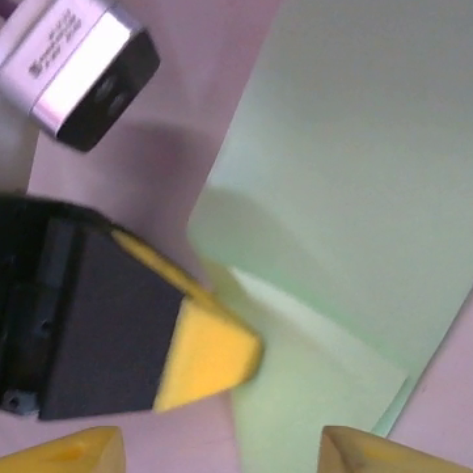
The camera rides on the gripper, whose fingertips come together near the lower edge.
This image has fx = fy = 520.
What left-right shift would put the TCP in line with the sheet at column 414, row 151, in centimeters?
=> Probably 5.5 cm to the right.
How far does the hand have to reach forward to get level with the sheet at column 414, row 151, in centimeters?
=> 7.9 cm or so.
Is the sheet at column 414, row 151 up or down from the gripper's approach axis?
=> It's up.
